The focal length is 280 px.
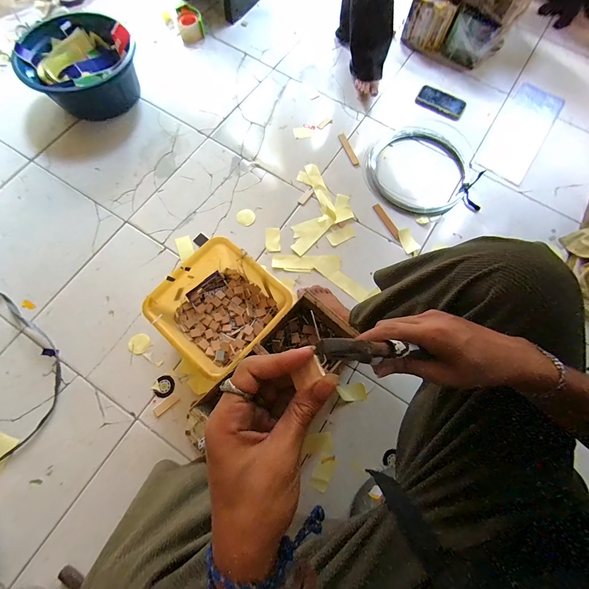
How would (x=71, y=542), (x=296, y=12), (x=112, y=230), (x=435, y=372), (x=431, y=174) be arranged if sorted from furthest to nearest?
(x=296, y=12), (x=431, y=174), (x=112, y=230), (x=71, y=542), (x=435, y=372)

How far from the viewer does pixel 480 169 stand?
36.35 inches

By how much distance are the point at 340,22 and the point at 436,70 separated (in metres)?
0.393

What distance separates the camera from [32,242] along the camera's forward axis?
31.74 inches

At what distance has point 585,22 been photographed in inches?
43.91

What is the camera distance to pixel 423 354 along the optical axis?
260 mm

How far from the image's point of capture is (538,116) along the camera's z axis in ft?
3.225

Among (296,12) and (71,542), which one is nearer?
(71,542)

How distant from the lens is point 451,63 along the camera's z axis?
1.043 meters

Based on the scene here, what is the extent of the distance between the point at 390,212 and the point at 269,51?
76.5 cm

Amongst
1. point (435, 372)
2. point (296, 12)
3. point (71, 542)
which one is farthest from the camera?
point (296, 12)

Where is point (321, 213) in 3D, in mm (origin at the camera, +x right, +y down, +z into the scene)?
(84, -252, 875)

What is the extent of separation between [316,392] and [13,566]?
2.880ft

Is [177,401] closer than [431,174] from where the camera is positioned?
Yes

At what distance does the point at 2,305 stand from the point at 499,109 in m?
1.668

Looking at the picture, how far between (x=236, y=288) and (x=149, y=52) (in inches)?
38.16

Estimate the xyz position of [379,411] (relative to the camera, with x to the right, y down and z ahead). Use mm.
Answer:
(220, 302, 724)

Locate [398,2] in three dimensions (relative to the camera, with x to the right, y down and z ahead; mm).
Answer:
(378, -1061, 1021)

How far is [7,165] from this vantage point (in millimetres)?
872

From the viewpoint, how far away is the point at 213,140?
93.0 centimetres

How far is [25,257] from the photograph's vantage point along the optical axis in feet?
2.595

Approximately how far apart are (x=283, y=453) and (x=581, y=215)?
1237mm

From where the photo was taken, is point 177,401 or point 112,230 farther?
point 112,230
